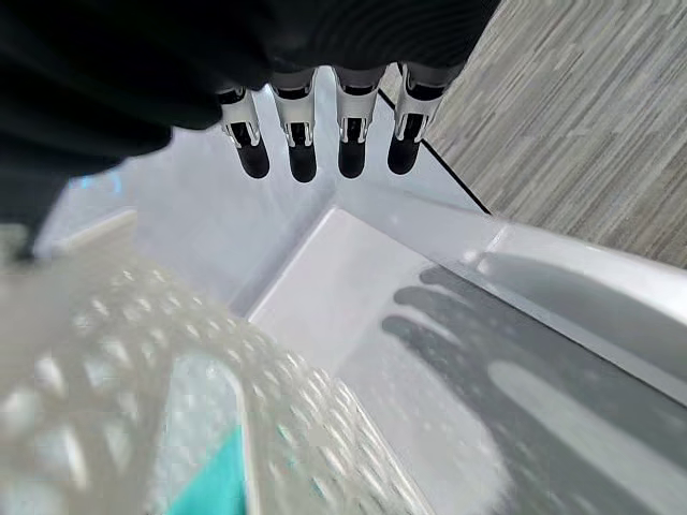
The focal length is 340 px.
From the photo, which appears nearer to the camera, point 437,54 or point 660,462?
point 437,54

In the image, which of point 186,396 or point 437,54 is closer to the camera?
point 437,54

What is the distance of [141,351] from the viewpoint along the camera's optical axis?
170 millimetres

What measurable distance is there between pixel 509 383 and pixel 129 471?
6.68 inches

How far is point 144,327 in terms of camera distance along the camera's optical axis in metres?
0.185

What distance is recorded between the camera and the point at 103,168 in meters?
0.093

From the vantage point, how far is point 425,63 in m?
0.073

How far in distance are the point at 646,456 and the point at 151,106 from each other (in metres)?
0.182

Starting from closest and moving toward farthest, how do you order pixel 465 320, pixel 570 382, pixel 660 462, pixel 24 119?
pixel 24 119 < pixel 660 462 < pixel 570 382 < pixel 465 320

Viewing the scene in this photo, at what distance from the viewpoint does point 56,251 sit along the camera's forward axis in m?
0.191

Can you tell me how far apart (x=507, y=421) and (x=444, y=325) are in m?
0.071

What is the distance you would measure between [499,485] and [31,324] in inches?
8.49

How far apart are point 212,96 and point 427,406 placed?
0.187 m

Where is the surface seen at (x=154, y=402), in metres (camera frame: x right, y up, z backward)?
(-0.077, -0.058, -0.150)

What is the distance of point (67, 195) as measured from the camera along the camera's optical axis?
0.349m

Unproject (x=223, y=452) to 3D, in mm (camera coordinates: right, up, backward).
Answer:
(-43, -74, -140)

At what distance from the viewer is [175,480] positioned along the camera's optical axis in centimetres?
13.0

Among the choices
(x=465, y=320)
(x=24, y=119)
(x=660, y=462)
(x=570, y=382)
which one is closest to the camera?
(x=24, y=119)

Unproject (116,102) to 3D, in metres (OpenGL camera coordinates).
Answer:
(-0.042, 0.034, -0.067)

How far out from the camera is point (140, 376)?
6.20 inches

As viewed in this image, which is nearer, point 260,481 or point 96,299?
point 260,481

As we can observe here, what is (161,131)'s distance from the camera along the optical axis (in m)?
0.085

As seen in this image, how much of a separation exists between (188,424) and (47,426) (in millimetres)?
50
